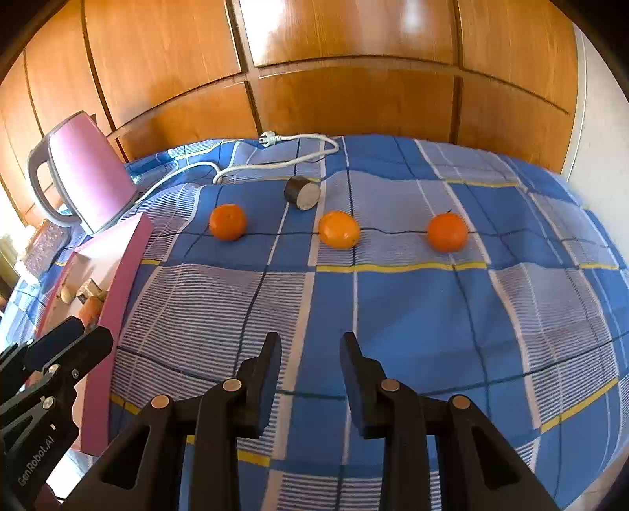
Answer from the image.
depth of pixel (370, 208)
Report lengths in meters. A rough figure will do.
0.25 meters

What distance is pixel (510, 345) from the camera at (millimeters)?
129 millimeters

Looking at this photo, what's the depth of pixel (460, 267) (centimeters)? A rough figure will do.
19 centimeters

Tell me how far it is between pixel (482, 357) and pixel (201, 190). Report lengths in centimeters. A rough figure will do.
37 centimeters

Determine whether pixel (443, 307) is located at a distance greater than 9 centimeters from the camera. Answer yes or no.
yes

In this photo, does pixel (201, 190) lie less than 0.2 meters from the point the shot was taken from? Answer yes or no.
no

